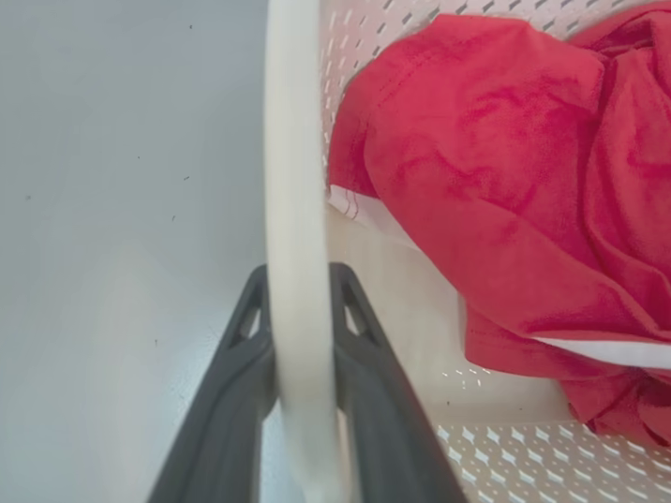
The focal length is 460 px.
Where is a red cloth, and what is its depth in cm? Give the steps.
Position in the image: (634, 177)
Endpoints: (620, 14), (620, 433)
Size in pixels = 433 - 14 = 419 px
Real size ≈ 18.4 cm
Depth = focal length × real size / size in pixels = 460 × 18.4 / 419 = 20.2 cm
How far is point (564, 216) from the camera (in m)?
0.200
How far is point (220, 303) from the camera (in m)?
0.239
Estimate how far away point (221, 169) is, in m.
0.243
